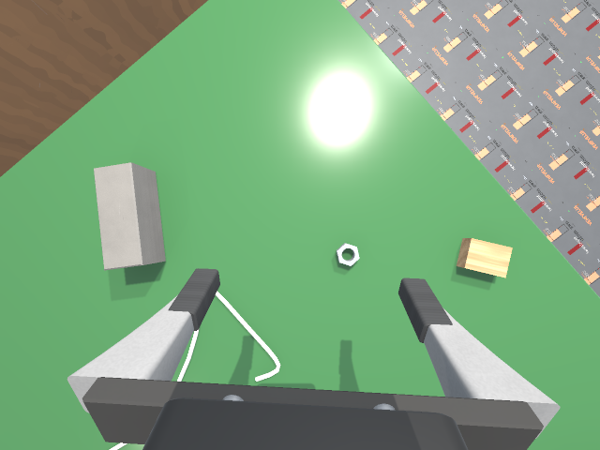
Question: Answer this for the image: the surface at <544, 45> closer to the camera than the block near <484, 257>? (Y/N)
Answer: N

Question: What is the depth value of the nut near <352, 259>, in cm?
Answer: 24.7 cm

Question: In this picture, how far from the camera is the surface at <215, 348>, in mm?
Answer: 263 mm

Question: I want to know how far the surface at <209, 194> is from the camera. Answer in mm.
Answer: 268 mm

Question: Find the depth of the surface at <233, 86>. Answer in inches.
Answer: 10.6 in

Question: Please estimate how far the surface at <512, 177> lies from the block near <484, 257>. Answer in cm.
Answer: 120.7 cm

